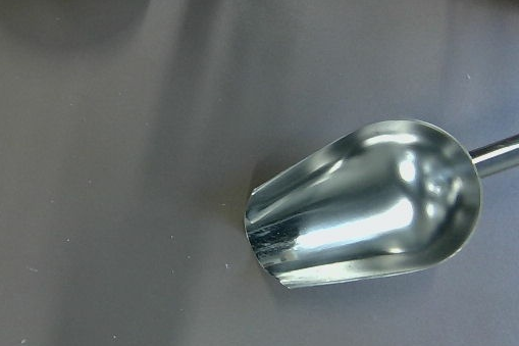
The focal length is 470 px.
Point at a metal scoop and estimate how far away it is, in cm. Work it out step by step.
Location: (383, 202)
Endpoints: (245, 217), (479, 186)
Size in the image = √((479 - 245)² + (217 - 186)²) = 236 px
Actual size ≈ 14.7 cm
Depth = focal length · actual size / size in the image = 470 · 14.7 / 236 = 29.3 cm
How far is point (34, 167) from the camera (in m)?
0.347
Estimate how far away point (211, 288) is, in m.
0.331
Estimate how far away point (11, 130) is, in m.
0.351
